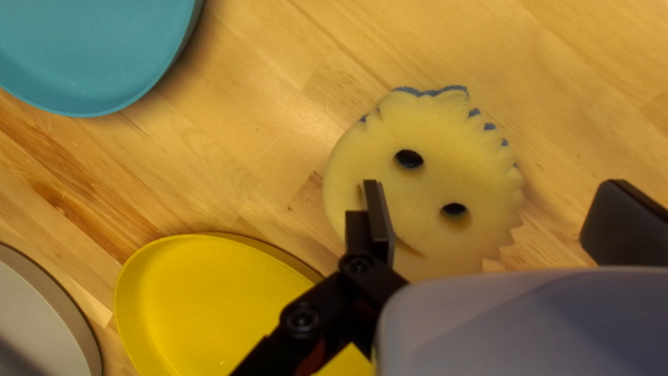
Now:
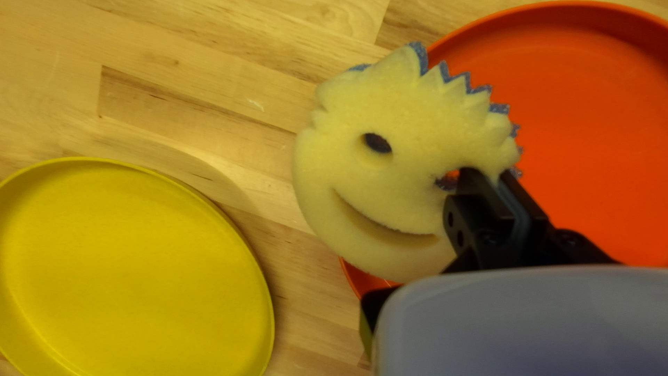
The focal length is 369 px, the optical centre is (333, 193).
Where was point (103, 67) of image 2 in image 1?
[314, 173]
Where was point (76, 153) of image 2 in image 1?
[250, 224]
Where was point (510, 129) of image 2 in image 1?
moved
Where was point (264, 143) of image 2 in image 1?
hidden
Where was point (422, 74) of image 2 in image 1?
moved
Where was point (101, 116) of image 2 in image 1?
[291, 209]
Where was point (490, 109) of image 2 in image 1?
moved
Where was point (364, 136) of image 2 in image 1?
moved
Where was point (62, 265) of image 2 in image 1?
[195, 296]
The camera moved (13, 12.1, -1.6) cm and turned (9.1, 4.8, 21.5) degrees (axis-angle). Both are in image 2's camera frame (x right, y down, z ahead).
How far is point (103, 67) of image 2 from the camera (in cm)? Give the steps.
Match in image 1: (314, 173)
Lens distortion: small
With the camera's turn undone = (314, 173) rotated by (-9.1, -4.8, -21.5) degrees = (288, 245)
Disparity in x = 288 − 103 = 185 px
Pixels from centre = 288 − 333 = -45 px
Depth = (focal length × move right − pixels from centre × move ahead) ÷ disparity = (369 × 13 − (-45) × (-1.6)) ÷ 185 = (4797 − 72) ÷ 185 = 4725 ÷ 185 = 25.5 cm
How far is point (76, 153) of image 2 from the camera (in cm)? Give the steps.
Match in image 1: (250, 224)
Lens distortion: small
With the camera's turn undone = (250, 224) rotated by (-9.1, -4.8, -21.5) degrees = (244, 321)
Disparity in x = 244 − 76 = 168 px
Pixels from centre = 244 − 333 = -89 px
Depth = (focal length × move right − pixels from centre × move ahead) ÷ disparity = (369 × 13 − (-89) × (-1.6)) ÷ 168 = (4797 − 142.4) ÷ 168 = 4654.6 ÷ 168 = 27.7 cm
